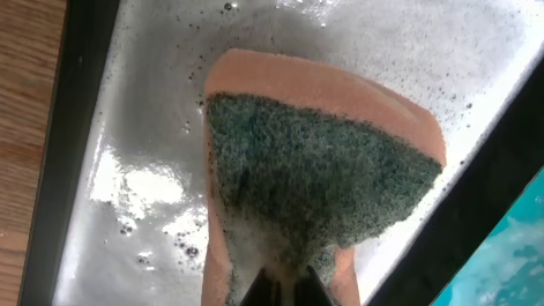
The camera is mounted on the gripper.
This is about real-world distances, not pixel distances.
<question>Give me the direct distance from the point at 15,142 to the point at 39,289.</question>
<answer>I get 0.071 m.</answer>
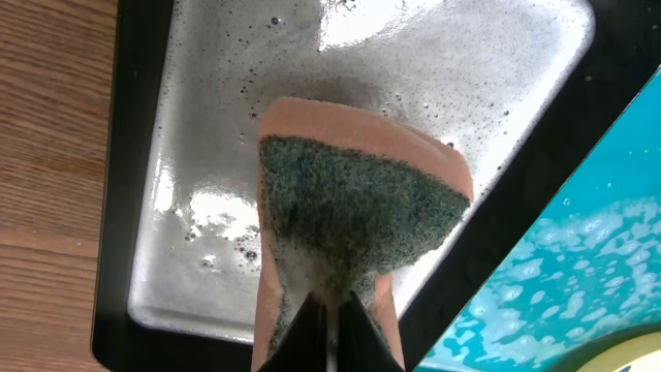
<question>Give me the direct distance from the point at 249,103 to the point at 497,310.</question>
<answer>I get 0.228 m.</answer>
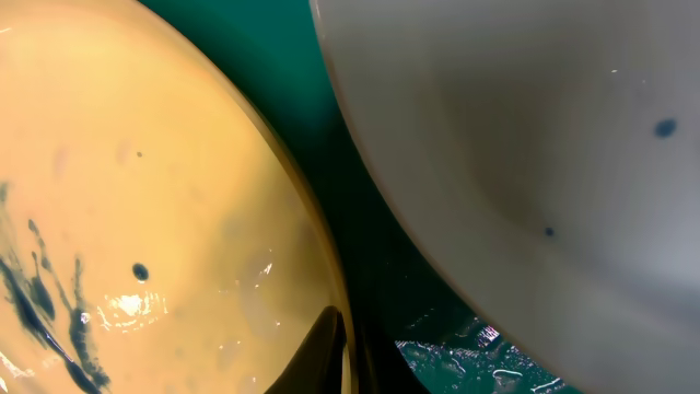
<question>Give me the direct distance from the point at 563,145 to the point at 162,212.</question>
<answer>I get 0.105 m.</answer>
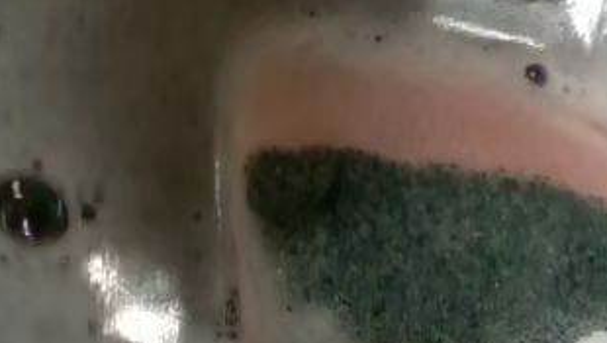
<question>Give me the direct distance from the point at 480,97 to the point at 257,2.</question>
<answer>I get 0.030 m.</answer>
